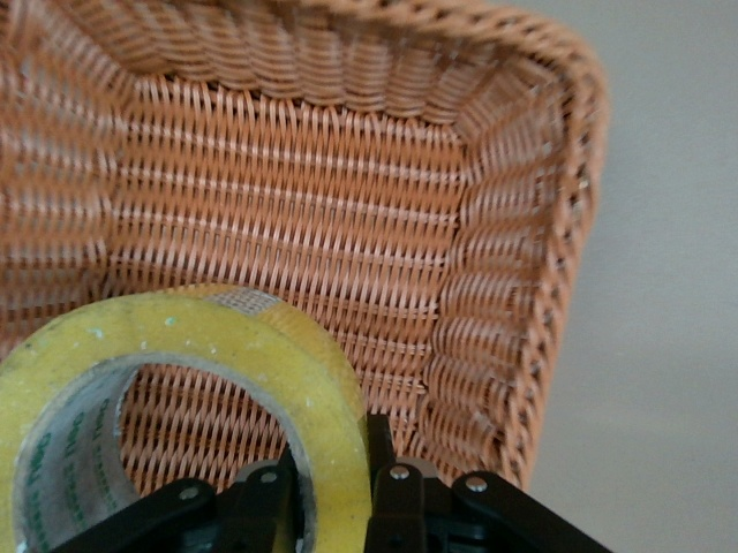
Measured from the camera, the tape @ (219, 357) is 120 mm away.
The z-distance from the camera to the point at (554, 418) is 252 mm.
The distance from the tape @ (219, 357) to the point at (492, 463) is 121 mm.
